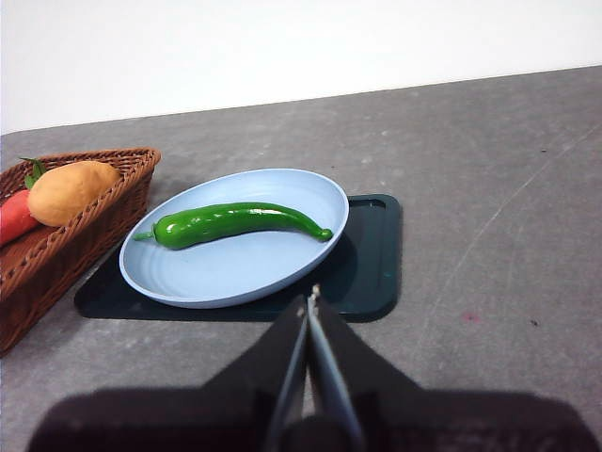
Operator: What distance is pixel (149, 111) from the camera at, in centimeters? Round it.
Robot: 80 centimeters
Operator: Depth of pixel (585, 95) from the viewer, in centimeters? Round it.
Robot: 55 centimeters
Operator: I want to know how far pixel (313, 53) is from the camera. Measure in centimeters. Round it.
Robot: 69 centimeters
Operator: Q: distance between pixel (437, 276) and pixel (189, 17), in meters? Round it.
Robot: 0.61 meters
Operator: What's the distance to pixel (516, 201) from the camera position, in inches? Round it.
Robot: 15 inches
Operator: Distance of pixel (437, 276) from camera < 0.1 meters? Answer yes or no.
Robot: no
